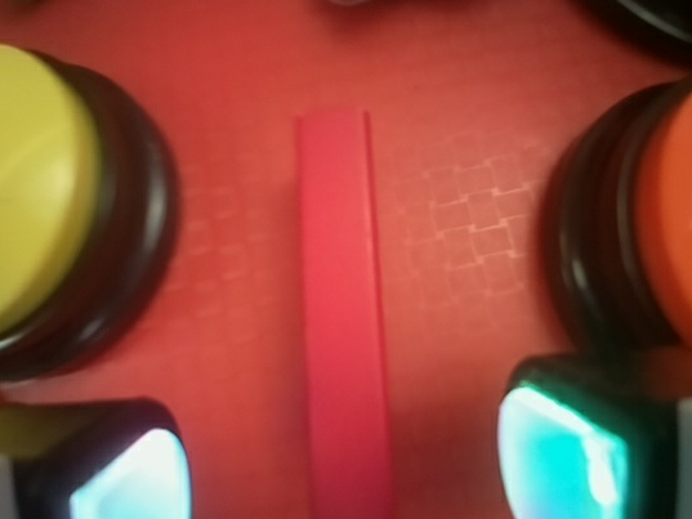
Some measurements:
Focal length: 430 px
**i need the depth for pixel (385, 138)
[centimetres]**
11.4 centimetres.

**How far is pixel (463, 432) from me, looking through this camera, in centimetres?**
9.8 centimetres.

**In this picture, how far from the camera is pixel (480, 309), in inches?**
4.1 inches.

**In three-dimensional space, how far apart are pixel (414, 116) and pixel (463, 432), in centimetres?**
8.2 centimetres.

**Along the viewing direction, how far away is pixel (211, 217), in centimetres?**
11.3 centimetres.

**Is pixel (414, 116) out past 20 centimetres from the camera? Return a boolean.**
False

